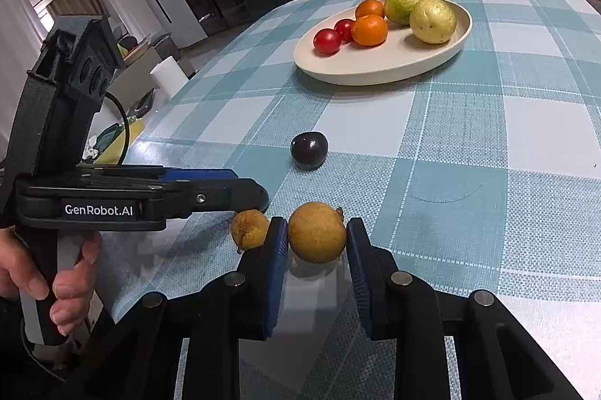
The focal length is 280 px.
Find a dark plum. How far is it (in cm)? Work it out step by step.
Position in the image: (309, 148)
Endpoints: (290, 150), (327, 150)
Size in pixels = 327 − 290 = 37 px
True size ≈ 2.7 cm
Depth = focal length × true size ÷ size in pixels = 280 × 2.7 ÷ 37 = 20.4 cm
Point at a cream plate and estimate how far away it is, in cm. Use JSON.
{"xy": [406, 49], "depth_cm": 26.6}
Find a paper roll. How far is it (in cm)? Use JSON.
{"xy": [167, 73], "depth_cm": 61.3}
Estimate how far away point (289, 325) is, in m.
0.131
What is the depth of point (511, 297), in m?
0.096
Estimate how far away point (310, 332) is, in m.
0.125
